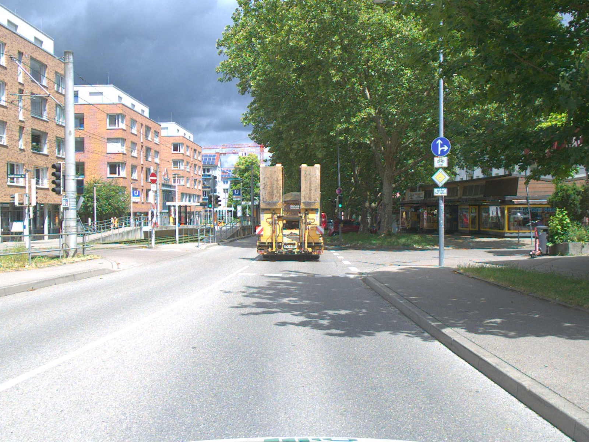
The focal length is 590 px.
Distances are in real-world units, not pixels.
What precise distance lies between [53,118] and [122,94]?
84.3 ft

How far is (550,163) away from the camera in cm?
988

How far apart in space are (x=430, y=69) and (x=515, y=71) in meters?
1.40

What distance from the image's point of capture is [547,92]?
27.4 feet

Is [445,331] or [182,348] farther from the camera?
[445,331]

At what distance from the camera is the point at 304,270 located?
18751 millimetres

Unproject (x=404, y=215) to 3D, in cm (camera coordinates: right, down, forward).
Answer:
(1229, -62, 6682)

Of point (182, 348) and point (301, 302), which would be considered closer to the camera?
point (182, 348)

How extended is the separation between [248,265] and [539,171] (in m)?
11.2

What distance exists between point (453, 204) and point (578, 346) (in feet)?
131

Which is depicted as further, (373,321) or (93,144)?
(93,144)

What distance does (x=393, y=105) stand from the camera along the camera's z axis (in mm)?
30887

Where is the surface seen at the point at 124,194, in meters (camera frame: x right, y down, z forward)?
(-20.69, -3.12, 71.94)

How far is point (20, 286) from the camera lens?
11.9 metres

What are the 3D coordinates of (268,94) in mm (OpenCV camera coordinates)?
(-1575, -7423, 36405)

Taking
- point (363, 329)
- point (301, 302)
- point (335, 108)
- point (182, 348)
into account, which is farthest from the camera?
point (335, 108)

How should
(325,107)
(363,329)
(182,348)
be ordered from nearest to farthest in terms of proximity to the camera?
1. (182,348)
2. (363,329)
3. (325,107)

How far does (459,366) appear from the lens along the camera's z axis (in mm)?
6377

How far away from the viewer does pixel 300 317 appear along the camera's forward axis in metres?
9.56

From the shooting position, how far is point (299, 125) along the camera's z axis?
111 ft

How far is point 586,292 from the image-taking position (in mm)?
10673

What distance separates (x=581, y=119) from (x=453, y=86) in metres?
1.81

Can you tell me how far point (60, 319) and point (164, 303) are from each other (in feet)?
7.42
